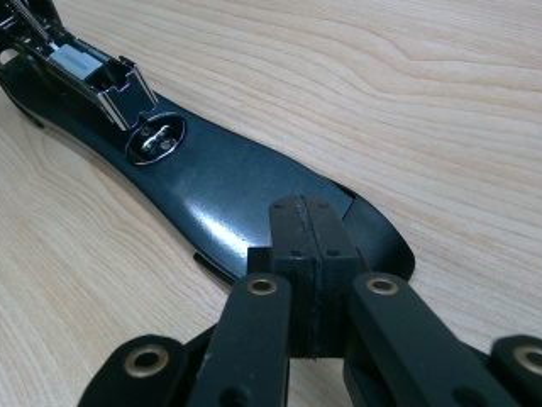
Q1. Can you tell me which is farther away, the surface at (212, 307) or the surface at (36, 245)?
A1. The surface at (36, 245).

Q2. How far are the metal staple channel seen at (87, 72) and the surface at (212, 307) from each other, in cm?
A2. 10.0 centimeters.

Q3. What's the camera depth reading for the metal staple channel seen at (87, 72), in cm?
A3. 13.8 centimeters.

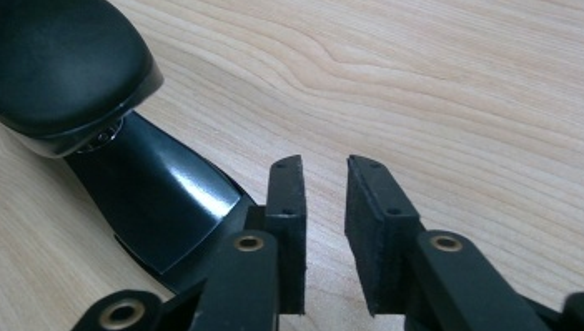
Q4. Can you tell me which is farther away, the wooden desk seen at (460, 72) or the black stapler seen at (67, 72)?
A4. The wooden desk.

Q5. How far are the black stapler seen at (67, 72) and the wooden desk seen at (460, 72) from each other, in cm?
A5. 17.7 centimeters.

Q6. What's the camera depth reading for the surface at (57, 64), in cm?
A6. 9.9 centimeters.

